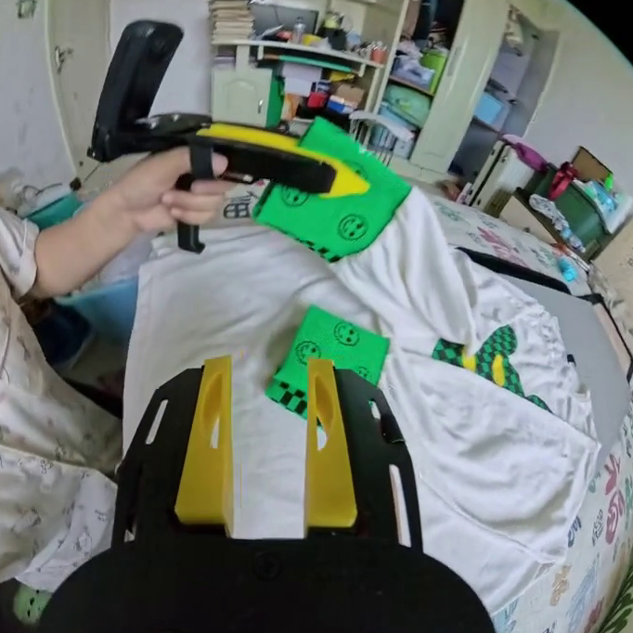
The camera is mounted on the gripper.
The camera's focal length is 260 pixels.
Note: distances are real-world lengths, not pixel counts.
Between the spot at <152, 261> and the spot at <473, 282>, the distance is 560 mm.
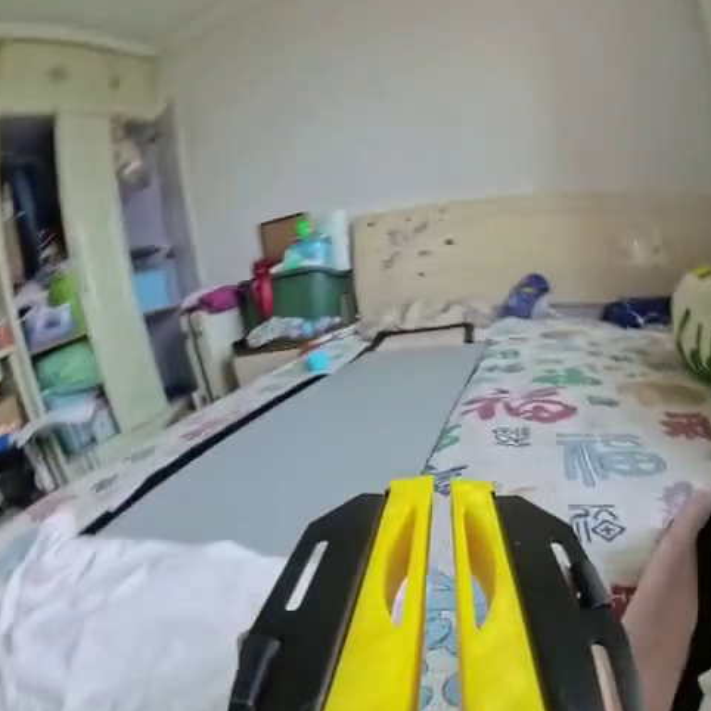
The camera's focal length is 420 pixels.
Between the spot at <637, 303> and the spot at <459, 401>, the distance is 1554 mm.
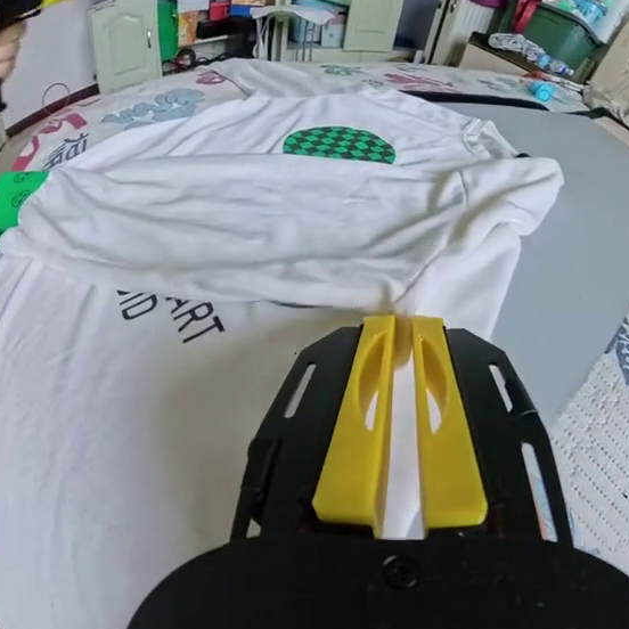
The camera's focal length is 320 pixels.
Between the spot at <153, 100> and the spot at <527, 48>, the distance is 1956 mm.
